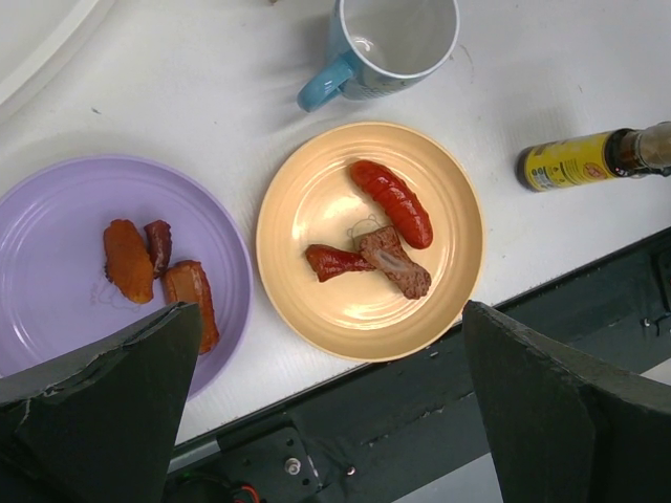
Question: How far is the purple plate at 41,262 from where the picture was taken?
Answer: 33.5 cm

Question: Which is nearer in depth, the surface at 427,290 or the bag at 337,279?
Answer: I'd need a view that shows the bag, and this one doesn't.

